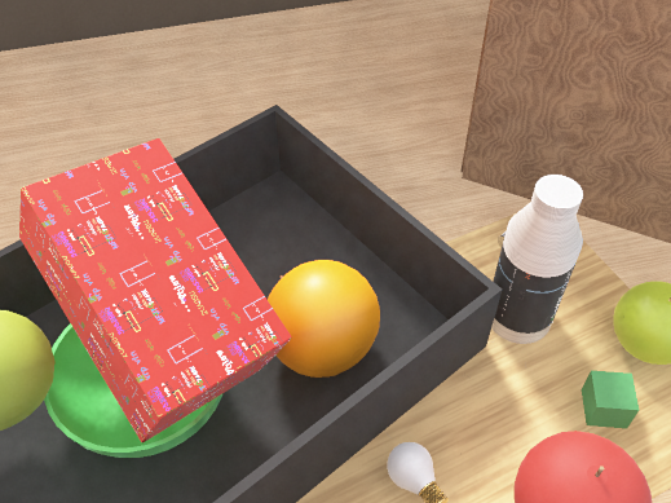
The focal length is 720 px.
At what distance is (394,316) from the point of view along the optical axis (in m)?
0.575

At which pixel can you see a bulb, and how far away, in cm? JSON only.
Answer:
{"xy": [415, 473], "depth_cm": 47.1}

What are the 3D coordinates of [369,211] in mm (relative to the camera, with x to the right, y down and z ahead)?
(27, -32, 582)

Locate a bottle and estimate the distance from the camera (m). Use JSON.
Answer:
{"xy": [538, 260], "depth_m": 0.484}

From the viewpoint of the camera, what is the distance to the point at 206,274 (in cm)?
44.1

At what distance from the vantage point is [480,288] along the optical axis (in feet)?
1.679

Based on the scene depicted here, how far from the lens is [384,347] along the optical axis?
557 millimetres

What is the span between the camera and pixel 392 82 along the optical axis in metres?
0.764

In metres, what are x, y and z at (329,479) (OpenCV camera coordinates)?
(-0.004, 0.154, 0.497)

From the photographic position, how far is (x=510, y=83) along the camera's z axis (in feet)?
1.885

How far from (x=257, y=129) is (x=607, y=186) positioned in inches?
11.82

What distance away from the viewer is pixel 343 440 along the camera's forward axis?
18.64 inches

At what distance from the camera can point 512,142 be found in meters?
0.617

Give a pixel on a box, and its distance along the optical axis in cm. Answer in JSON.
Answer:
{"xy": [149, 283], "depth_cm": 42.5}

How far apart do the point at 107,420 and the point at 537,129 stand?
403 mm
